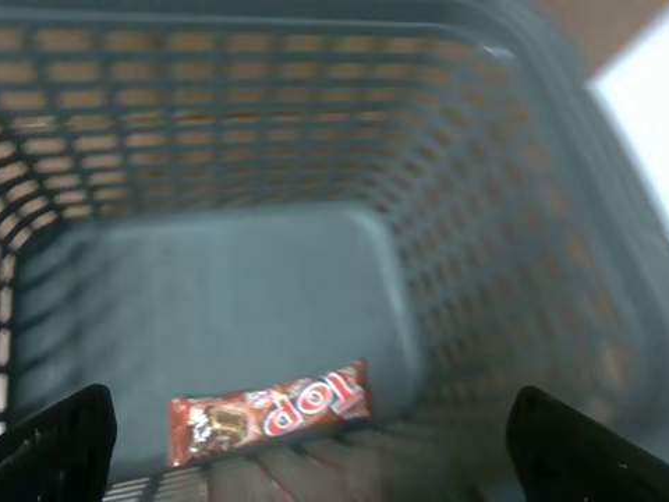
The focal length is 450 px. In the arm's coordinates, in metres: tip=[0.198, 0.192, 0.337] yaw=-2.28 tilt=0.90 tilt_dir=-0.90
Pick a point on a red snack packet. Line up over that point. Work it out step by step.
Red snack packet: at (219, 424)
Spot straight below the gripper: (218, 443)
Error right in the picture ~ 0.000 m
Error up in the picture ~ 0.014 m
Picture right, in the arm's axes = (cos(yaw), sin(yaw)) = (cos(-2.28), sin(-2.28)) = (-0.651, -0.759)
Picture up, in the arm's axes = (-sin(yaw), cos(yaw)) = (0.759, -0.651)
Move = error right * picture right + error up * picture up = 0.000 * (-0.651, -0.759) + 0.014 * (0.759, -0.651) = (0.011, -0.009) m
New position = tip + move = (0.198, 0.192) + (0.011, -0.009) = (0.209, 0.183) m
Distance to move = sqrt(0.011**2 + (-0.009)**2) = 0.014 m
Lined up already (within 0.02 m)? 0.014 < 0.02, so yes
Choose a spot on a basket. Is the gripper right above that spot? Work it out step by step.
Basket: at (208, 197)
Spot straight below the gripper: (218, 443)
Error right in the picture ~ -0.030 m
Error up in the picture ~ 0.211 m
Picture right, in the arm's axes = (cos(yaw), sin(yaw)) = (cos(-2.28), sin(-2.28)) = (-0.651, -0.759)
Picture up, in the arm's axes = (-sin(yaw), cos(yaw)) = (0.759, -0.651)
Move = error right * picture right + error up * picture up = -0.030 * (-0.651, -0.759) + 0.211 * (0.759, -0.651) = (0.180, -0.115) m
New position = tip + move = (0.198, 0.192) + (0.180, -0.115) = (0.378, 0.077) m
Distance to move = sqrt(0.180**2 + (-0.115)**2) = 0.214 m
Lined up (within 0.02 m)? 0.214 >= 0.02, so no
